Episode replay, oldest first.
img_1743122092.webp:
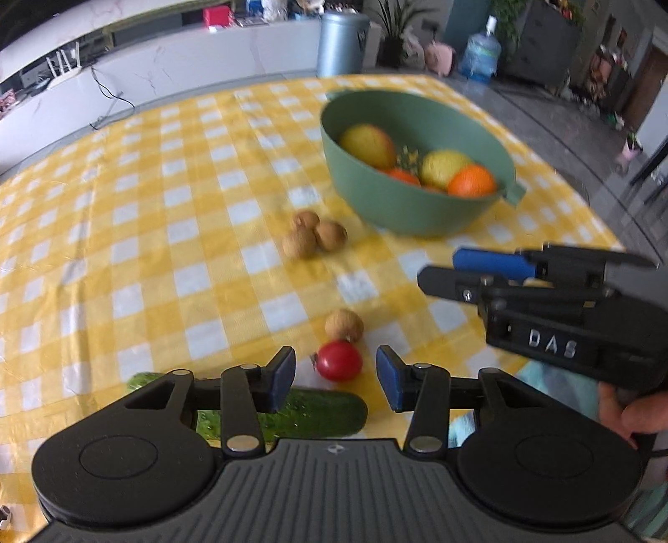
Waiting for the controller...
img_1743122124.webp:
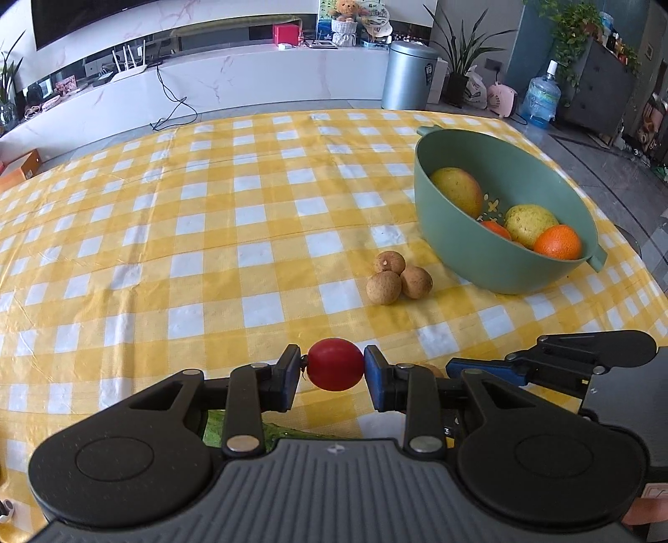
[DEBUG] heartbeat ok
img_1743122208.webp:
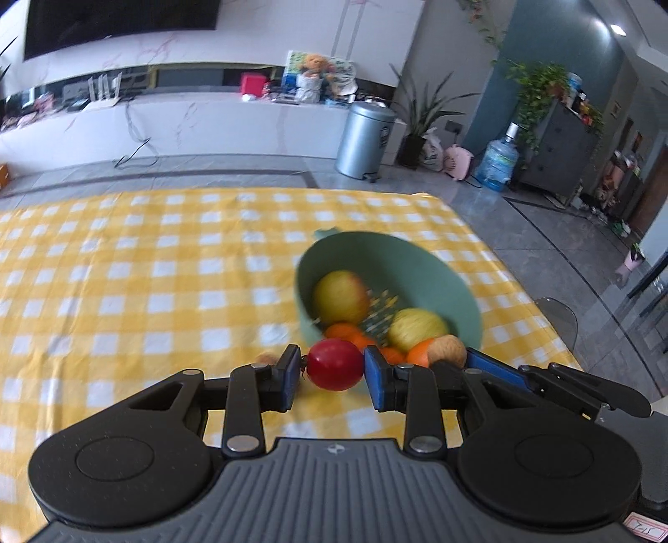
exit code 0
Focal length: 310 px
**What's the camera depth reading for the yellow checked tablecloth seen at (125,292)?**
0.310 m

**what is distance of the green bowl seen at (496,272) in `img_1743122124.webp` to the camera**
0.220 m

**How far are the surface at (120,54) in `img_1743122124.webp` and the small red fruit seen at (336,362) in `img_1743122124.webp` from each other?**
1.965 m

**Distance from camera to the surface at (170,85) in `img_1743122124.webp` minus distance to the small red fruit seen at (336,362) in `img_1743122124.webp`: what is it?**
1.044 m

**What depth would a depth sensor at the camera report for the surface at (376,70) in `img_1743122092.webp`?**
1.619 m

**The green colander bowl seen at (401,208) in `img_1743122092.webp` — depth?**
0.238 m

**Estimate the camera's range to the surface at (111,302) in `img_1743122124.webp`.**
0.223 m

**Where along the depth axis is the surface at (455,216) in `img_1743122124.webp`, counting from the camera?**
0.209 m

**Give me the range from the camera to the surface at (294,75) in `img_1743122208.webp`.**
1.526 m

